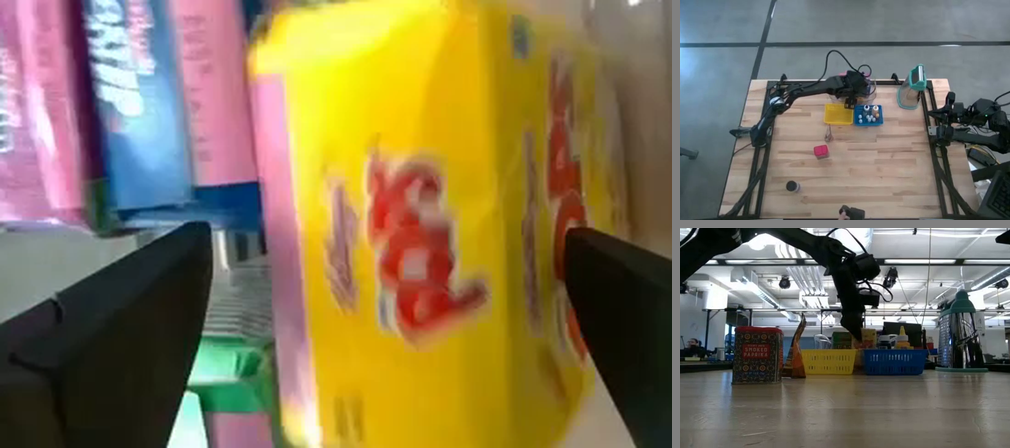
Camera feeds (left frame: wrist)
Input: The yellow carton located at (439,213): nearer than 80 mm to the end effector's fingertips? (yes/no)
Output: Yes.
